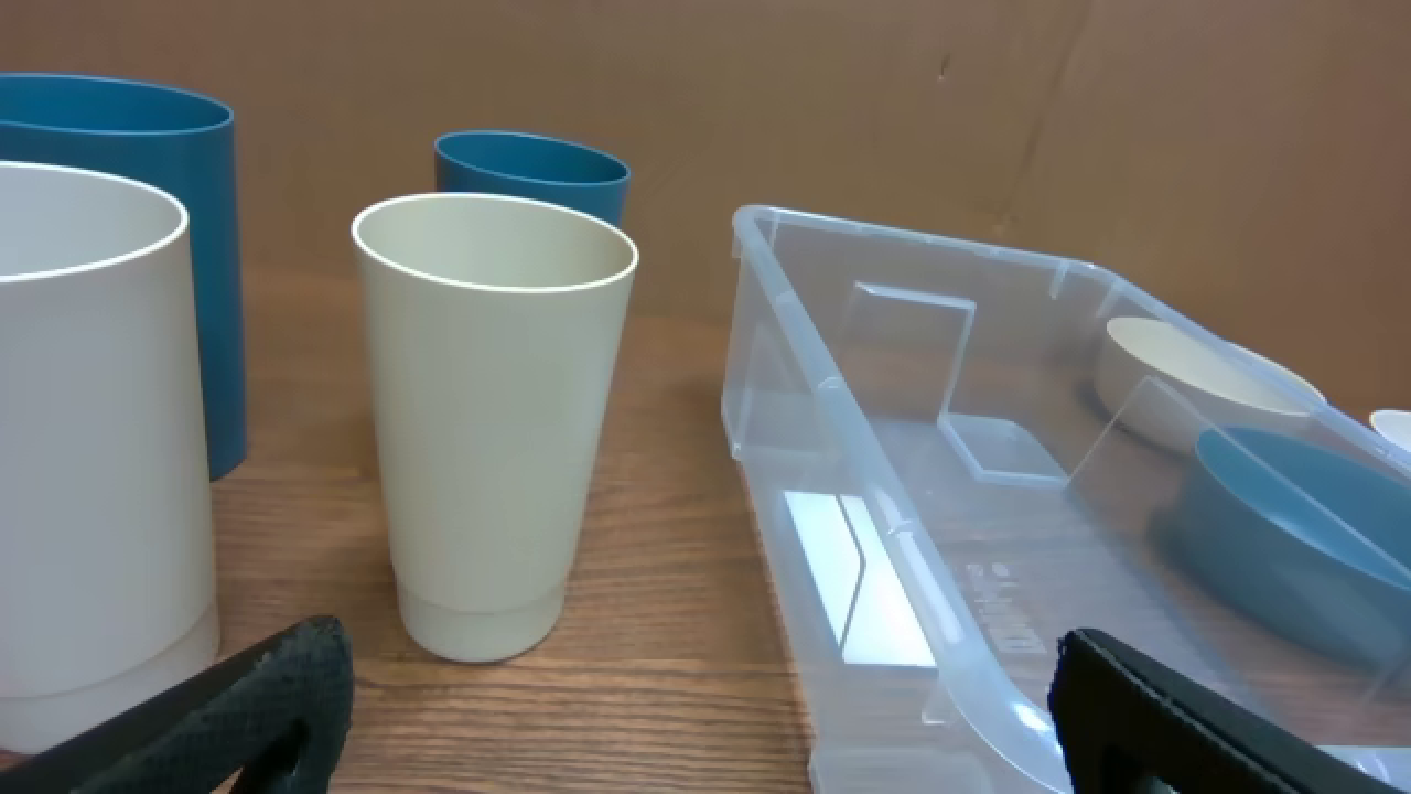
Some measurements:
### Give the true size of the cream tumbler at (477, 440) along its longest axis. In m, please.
0.18 m

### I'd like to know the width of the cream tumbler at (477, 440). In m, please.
0.07 m

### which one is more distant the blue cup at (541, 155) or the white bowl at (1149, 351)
the white bowl

